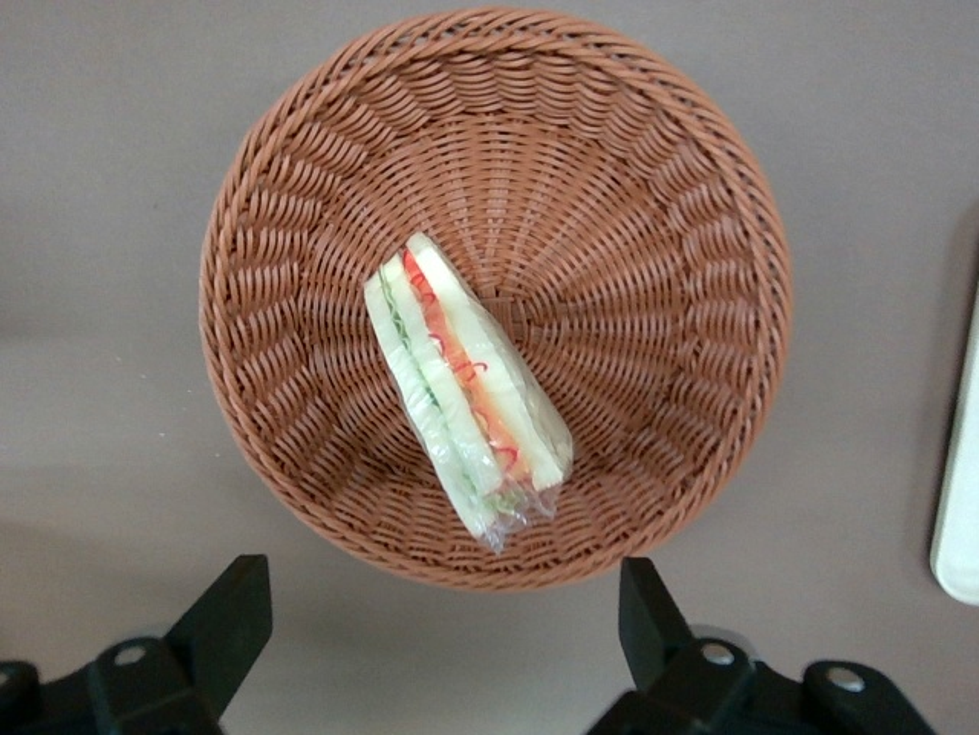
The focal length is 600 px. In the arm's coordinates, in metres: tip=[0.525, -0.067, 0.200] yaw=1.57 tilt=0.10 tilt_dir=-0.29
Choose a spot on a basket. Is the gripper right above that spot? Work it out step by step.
Basket: pixel (597, 199)
Where the gripper would land: (469, 447)
Error right in the image ≈ 0.065 m
Error up in the image ≈ 0.101 m
Image right, in the arm's axes = (cos(yaw), sin(yaw)) = (cos(1.57), sin(1.57)) = (0.001, 1.000)
Image up, in the arm's axes = (-sin(yaw), cos(yaw)) = (-1.000, 0.001)
Move = error right × image right + error up × image up = 0.065 × (0.001, 1.000) + 0.101 × (-1.000, 0.001) = (-0.101, 0.065) m
Target = tip + move = (0.525, -0.067) + (-0.101, 0.065) = (0.424, -0.002) m
Length of the move = √((-0.101)² + 0.065²) = 0.120 m
Lined up (within 0.02 m)? 0.120 ≥ 0.02, so no
